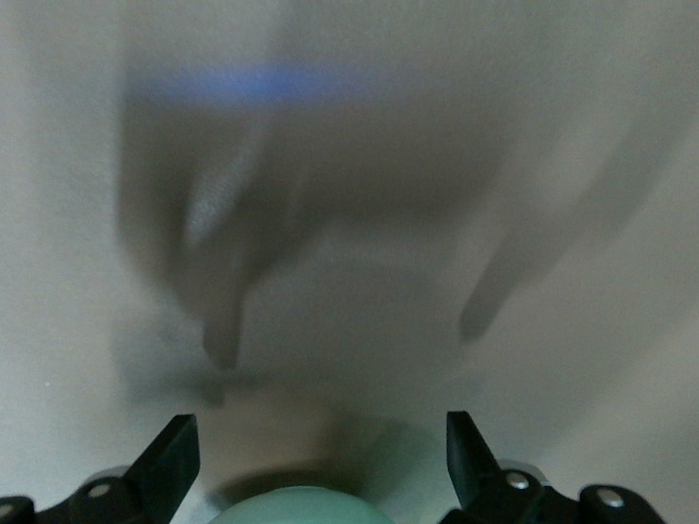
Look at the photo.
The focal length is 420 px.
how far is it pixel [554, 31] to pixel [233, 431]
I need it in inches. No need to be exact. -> It comes to 7 in.
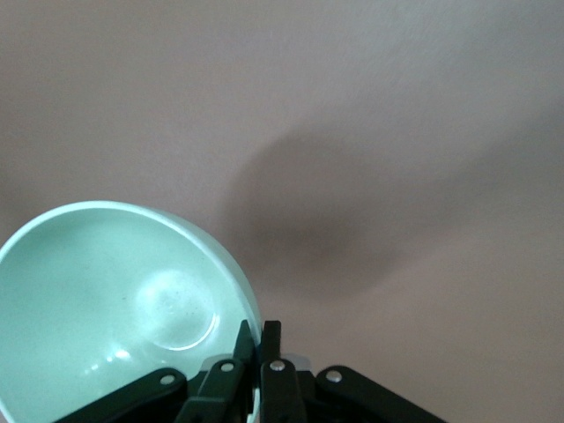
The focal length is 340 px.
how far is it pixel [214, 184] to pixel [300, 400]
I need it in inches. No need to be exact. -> It comes to 8 in.
